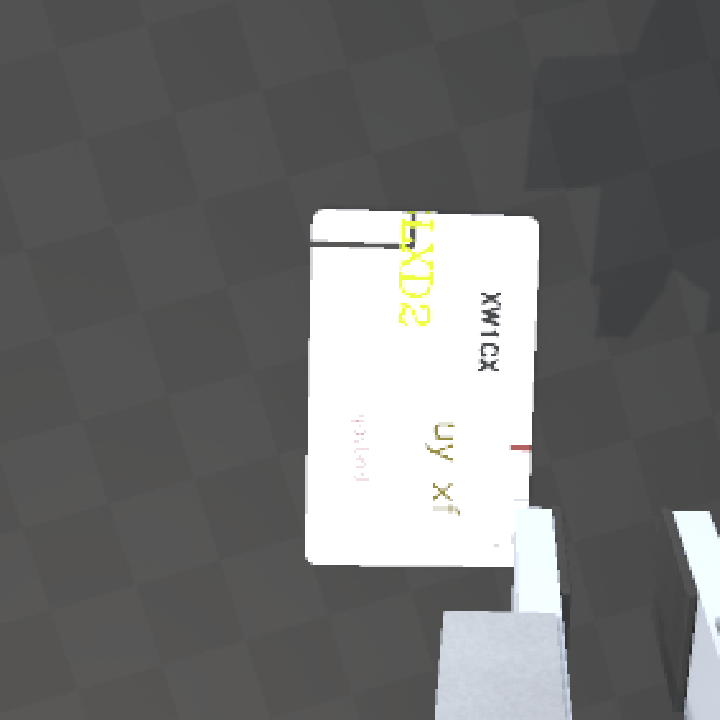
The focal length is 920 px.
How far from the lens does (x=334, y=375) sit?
0.730 feet

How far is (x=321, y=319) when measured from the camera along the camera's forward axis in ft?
0.72

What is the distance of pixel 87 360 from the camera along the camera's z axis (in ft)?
0.74

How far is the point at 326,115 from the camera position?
0.706 feet

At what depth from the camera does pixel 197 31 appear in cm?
21.5

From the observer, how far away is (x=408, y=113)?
0.702 ft

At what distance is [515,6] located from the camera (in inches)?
8.24

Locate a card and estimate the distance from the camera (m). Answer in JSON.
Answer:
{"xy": [421, 387], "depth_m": 0.222}

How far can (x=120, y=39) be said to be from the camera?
8.50 inches
